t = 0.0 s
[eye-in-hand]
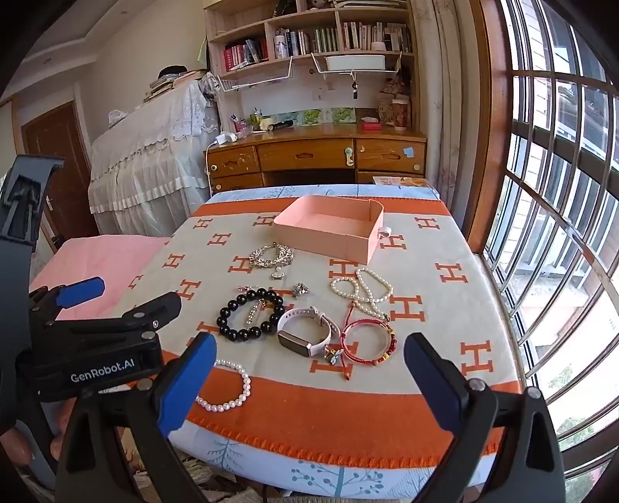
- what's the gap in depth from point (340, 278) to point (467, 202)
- 0.475 m
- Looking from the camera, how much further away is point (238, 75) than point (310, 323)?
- 0.791 m
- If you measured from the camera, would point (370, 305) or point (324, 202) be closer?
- point (370, 305)
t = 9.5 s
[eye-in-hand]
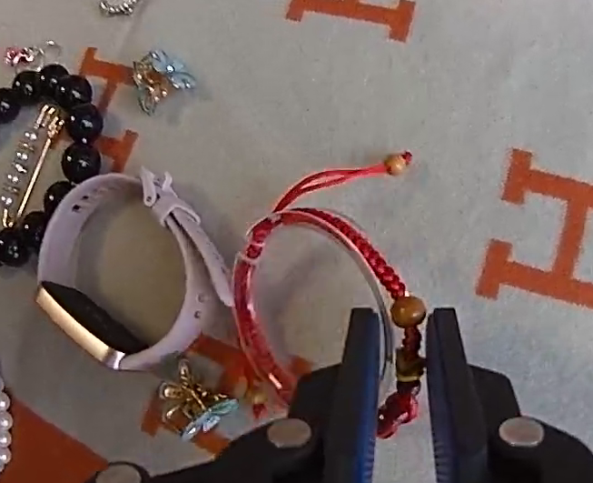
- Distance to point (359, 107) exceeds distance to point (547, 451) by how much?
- 0.101 m
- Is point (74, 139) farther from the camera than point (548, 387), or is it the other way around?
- point (74, 139)
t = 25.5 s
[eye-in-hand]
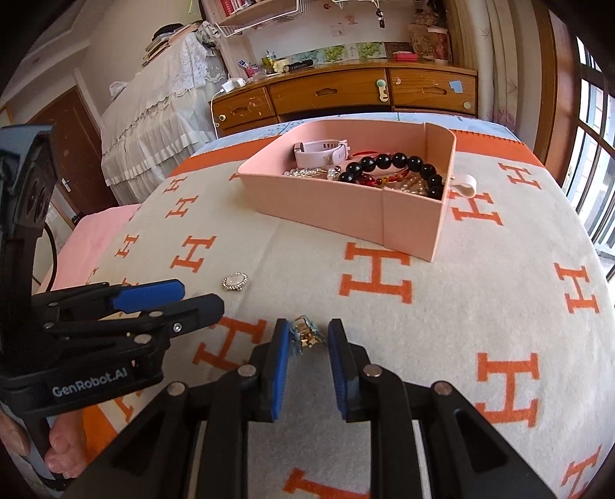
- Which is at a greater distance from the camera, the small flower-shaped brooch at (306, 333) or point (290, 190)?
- point (290, 190)
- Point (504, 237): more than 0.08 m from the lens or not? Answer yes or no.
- yes
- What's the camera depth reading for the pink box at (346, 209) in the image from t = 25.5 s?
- 0.154 m
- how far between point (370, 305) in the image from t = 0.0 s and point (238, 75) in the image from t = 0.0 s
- 1.589 m
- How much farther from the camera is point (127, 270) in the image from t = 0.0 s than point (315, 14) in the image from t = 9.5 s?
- 0.492 m
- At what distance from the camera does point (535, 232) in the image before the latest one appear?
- 0.150 m
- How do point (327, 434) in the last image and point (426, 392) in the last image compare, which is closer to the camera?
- point (426, 392) in the last image
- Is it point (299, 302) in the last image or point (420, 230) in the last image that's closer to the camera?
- point (420, 230) in the last image
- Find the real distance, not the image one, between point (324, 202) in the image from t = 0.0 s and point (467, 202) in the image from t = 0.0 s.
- 0.740 m
